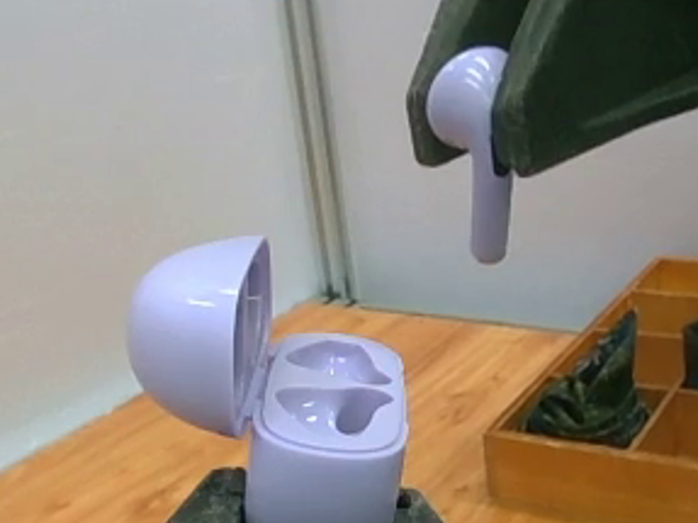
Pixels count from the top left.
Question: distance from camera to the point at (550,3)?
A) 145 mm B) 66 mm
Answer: A

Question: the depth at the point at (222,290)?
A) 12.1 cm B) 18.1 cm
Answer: A

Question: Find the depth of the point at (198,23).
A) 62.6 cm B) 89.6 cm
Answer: B

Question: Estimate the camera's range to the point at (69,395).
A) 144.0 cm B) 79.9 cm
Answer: B

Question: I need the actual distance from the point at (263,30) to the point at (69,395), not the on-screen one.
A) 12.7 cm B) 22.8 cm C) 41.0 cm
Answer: C

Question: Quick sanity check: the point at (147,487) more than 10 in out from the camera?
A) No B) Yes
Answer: B

